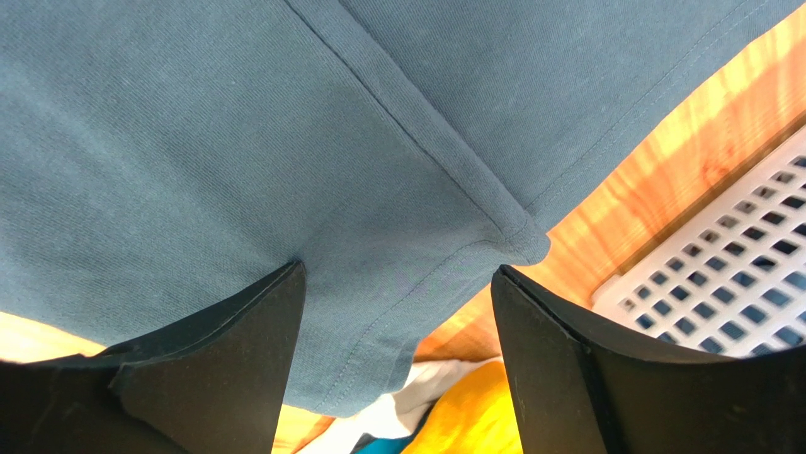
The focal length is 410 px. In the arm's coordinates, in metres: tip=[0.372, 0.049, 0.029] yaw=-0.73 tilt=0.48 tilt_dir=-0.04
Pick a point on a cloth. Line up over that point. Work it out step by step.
Cloth: at (368, 137)
Going straight down, the gripper lands at: (387, 258)
Gap right in the image ≈ -0.004 m
Gap up in the image ≈ 0.048 m
Image right, in the arm's axes = (cos(yaw), sin(yaw)) = (cos(-0.73), sin(-0.73)) = (0.745, -0.667)
Image up, in the arm's axes = (-sin(yaw), cos(yaw)) = (0.667, 0.745)
Move = gap right × image right + gap up × image up = -0.004 × (0.745, -0.667) + 0.048 × (0.667, 0.745) = (0.029, 0.038) m
Goal = tip + move = (0.372, 0.049) + (0.029, 0.038) = (0.401, 0.087) m
Distance to move = √(0.029² + 0.038²) = 0.048 m
Lined up before the move (within 0.02 m)? 0.048 ≥ 0.02, so no
